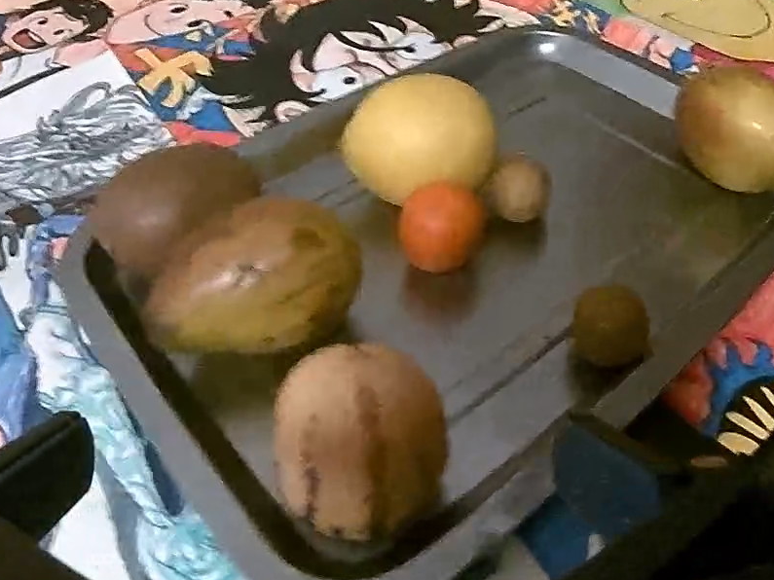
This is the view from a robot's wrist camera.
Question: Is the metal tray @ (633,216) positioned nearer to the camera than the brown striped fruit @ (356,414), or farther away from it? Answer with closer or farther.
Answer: farther

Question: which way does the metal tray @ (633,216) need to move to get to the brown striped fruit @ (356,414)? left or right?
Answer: left

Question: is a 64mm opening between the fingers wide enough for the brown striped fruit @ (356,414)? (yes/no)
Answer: yes

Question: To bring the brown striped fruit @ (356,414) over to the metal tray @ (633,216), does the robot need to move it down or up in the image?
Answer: up

